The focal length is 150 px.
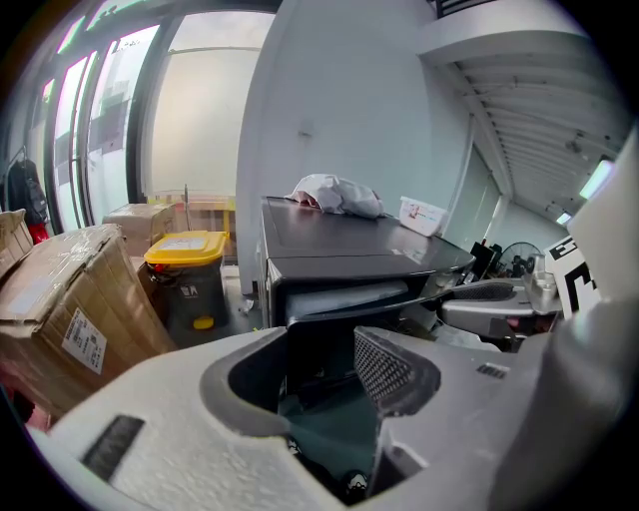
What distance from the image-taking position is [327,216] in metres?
0.358

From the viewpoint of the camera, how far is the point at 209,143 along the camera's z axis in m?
0.776

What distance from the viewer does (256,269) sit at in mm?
1056

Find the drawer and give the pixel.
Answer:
(344, 298)

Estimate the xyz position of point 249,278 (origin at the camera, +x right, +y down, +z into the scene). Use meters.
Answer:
(-0.527, 0.193, 1.066)

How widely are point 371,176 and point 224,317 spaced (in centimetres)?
143.2

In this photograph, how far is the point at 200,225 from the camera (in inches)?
46.83

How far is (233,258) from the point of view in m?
1.310

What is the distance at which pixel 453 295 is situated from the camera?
0.470ft

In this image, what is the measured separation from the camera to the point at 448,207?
1539mm

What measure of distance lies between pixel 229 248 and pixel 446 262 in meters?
1.559

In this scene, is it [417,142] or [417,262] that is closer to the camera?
[417,262]

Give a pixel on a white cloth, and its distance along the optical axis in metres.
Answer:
(334, 195), 0.388 metres

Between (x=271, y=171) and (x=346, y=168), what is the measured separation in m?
0.505

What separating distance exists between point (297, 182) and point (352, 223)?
2.291 ft

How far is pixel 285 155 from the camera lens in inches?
31.00

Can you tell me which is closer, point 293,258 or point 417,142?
point 293,258

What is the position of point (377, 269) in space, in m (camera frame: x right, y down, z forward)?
(0.066, 0.019, 0.161)

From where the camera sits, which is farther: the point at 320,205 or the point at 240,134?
the point at 240,134
